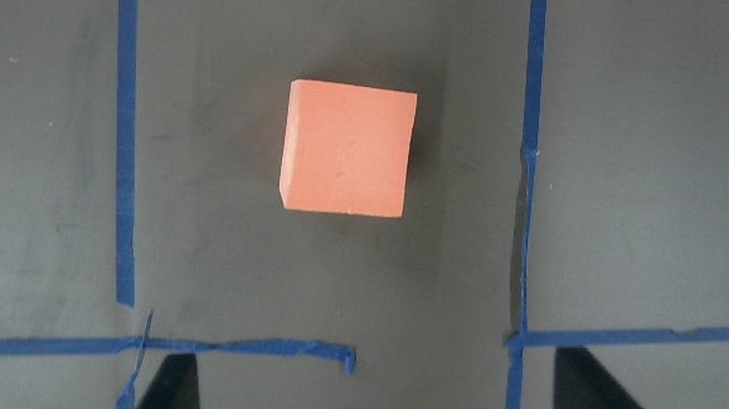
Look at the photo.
Question: Which direction along each gripper axis, and how far, to get the fingertips on the orange block in millimetres?
Answer: left by 4 mm, up by 50 mm, forward by 126 mm

